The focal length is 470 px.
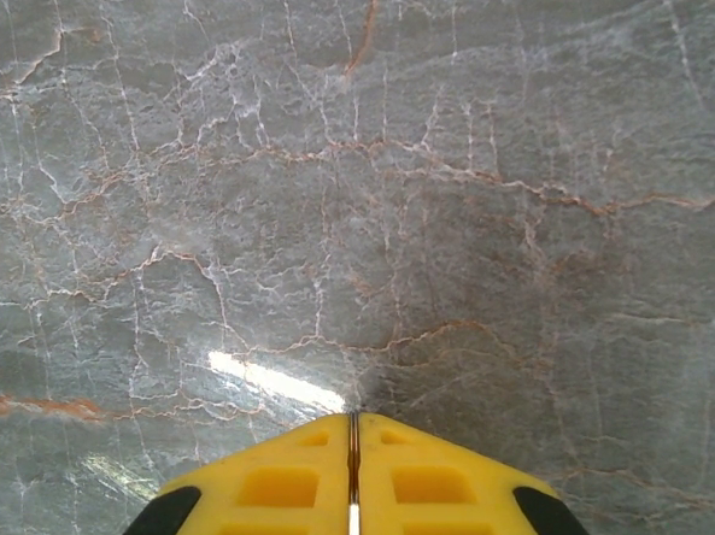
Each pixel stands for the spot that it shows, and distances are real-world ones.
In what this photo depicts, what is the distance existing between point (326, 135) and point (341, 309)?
36mm

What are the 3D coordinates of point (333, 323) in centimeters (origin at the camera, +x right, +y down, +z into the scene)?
(-0.5, 1.2, 10.0)

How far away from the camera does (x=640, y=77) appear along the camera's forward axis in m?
0.077

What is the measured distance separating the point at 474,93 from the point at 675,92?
3.2cm

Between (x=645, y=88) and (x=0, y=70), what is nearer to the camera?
(x=645, y=88)

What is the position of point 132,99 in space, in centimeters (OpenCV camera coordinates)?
(-5.3, -4.0, 10.9)

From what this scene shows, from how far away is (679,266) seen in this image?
0.259 feet

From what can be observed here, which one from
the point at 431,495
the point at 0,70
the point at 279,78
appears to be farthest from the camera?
the point at 0,70

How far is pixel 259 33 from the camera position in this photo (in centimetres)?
9.7

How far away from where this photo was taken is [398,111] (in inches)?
3.56

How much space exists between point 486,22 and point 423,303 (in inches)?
2.09

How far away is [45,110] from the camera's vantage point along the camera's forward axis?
118 mm

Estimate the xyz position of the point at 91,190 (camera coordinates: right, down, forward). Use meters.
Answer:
(-0.067, -0.019, 0.116)

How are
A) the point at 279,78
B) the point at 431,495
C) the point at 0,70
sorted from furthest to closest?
1. the point at 0,70
2. the point at 279,78
3. the point at 431,495

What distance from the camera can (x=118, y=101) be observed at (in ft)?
0.363

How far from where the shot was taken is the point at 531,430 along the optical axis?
9.0 centimetres

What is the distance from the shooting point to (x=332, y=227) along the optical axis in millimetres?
98

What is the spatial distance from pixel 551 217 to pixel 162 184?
0.085 metres

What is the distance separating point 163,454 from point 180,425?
10mm

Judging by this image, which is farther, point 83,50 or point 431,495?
point 83,50

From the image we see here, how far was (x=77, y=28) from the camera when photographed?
4.40 inches

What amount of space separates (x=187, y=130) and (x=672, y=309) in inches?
4.06

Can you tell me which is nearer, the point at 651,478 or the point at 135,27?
the point at 651,478
